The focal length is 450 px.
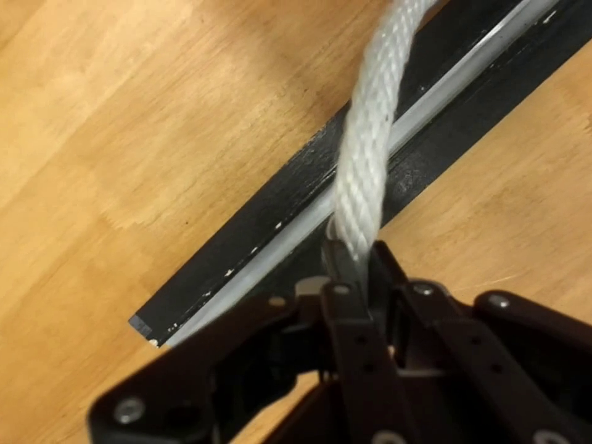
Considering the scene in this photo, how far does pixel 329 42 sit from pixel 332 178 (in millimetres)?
105

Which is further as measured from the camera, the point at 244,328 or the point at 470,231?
the point at 470,231

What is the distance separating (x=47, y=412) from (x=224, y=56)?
320 mm

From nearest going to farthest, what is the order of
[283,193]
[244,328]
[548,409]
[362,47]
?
[548,409] < [244,328] < [283,193] < [362,47]

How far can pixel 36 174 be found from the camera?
33.4 centimetres

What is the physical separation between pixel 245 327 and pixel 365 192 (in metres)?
0.070

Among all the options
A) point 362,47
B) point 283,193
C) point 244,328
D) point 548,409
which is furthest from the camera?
point 362,47

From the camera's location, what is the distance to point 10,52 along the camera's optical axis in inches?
12.60

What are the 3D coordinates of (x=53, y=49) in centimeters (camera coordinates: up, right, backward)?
(12.4, -17.4, -31.8)

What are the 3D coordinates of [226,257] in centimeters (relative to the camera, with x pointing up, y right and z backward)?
(-2.2, -4.3, -27.7)

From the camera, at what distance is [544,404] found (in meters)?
0.078

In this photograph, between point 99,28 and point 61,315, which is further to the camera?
point 61,315

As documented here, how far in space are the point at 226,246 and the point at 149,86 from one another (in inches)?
5.31

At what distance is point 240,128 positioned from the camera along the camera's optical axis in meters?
0.321

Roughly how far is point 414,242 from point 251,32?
185 millimetres

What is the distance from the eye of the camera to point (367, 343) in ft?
0.319

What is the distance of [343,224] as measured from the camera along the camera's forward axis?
0.522 ft

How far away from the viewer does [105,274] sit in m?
0.344

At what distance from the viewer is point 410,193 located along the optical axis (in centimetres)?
26.5

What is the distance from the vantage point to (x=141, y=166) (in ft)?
1.079

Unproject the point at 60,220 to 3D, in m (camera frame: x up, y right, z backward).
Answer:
(0.001, -0.181, -0.339)

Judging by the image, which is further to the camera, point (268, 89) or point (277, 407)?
point (268, 89)

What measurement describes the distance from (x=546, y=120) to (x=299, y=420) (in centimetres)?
29.8
